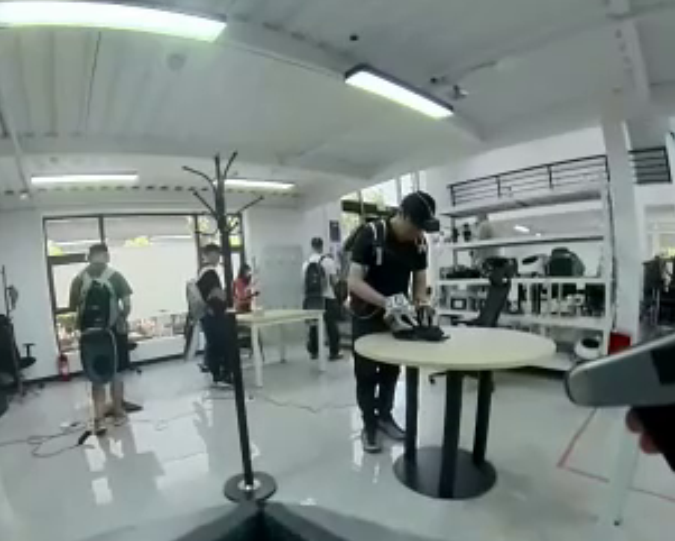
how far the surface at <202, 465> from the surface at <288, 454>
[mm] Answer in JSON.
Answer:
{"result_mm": 521}
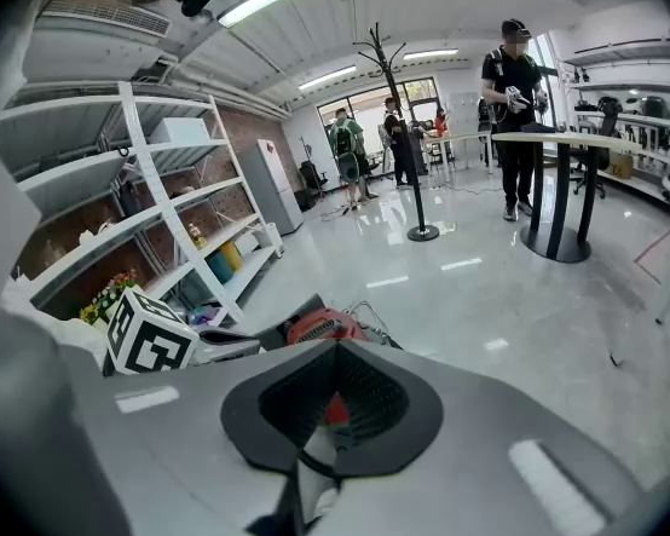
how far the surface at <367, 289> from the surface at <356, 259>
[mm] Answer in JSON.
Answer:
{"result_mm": 410}
